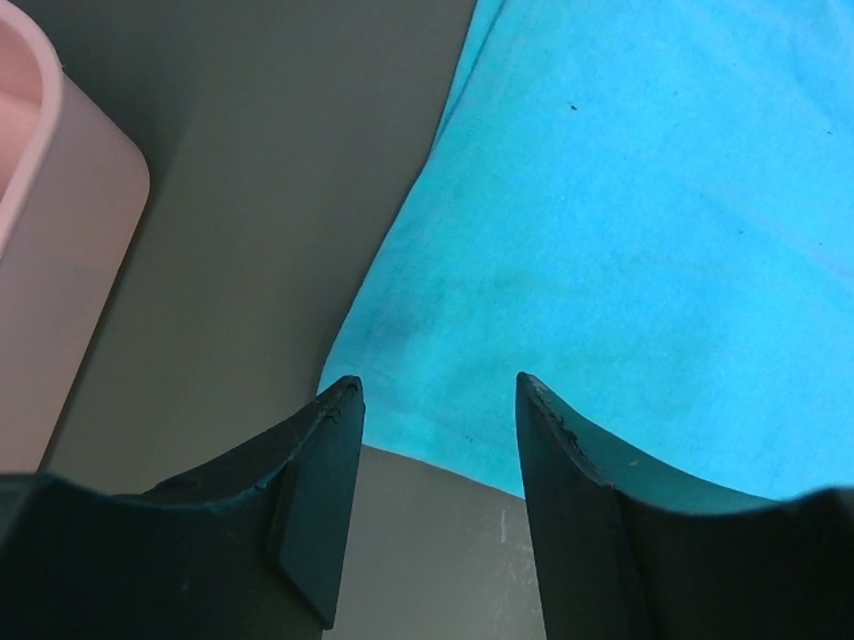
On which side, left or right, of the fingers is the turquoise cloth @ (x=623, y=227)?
right
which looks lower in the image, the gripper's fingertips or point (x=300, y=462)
point (x=300, y=462)
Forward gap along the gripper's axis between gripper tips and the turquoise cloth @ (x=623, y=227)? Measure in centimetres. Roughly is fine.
11 cm
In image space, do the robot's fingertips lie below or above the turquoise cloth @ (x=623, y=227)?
below
